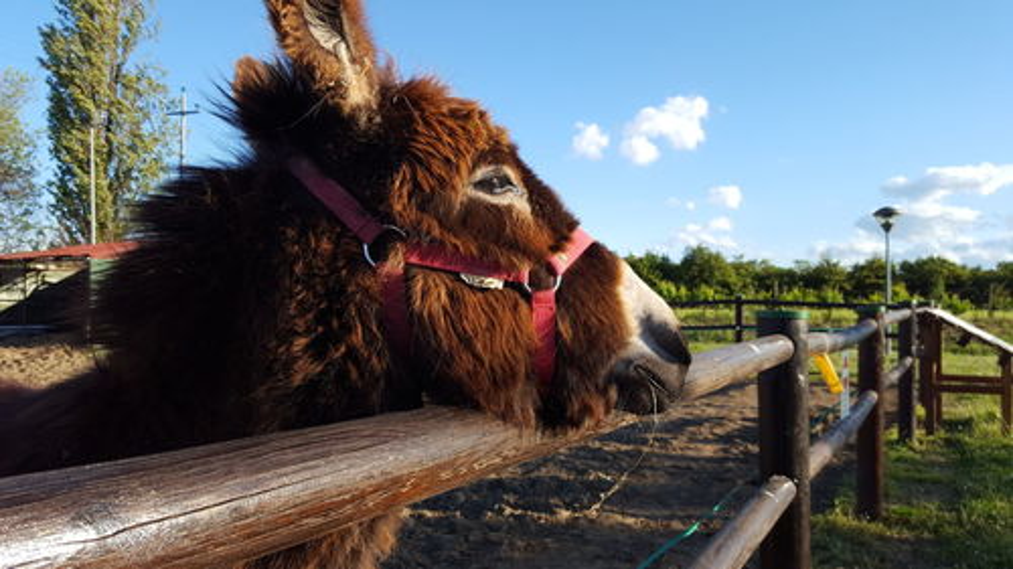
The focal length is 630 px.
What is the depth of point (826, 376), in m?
3.464
